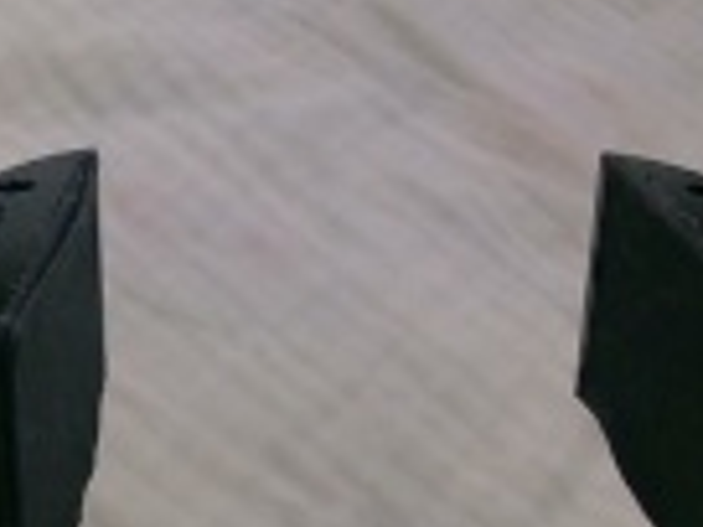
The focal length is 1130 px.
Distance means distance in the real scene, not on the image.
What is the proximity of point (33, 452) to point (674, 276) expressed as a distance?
0.051 metres

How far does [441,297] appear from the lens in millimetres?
214

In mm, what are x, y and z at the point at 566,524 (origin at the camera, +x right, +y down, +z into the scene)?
(35, 43, 196)

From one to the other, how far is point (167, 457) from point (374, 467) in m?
0.035

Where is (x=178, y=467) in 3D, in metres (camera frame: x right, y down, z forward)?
(-0.028, 0.033, 0.182)

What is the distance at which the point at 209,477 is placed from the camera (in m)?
0.182

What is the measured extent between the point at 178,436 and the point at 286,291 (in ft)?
0.116

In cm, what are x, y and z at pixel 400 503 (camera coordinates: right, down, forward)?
(0.7, 3.9, 19.0)

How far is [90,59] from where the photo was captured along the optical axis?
0.222m

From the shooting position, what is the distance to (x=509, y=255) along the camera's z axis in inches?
8.82

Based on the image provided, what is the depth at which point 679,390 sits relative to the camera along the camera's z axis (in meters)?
0.091

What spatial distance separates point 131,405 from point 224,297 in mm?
27

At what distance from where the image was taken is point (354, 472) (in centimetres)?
19.0

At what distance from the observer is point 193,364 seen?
0.630 ft

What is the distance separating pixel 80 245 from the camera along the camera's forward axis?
0.092 m

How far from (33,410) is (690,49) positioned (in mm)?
230

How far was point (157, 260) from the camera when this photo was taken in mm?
201
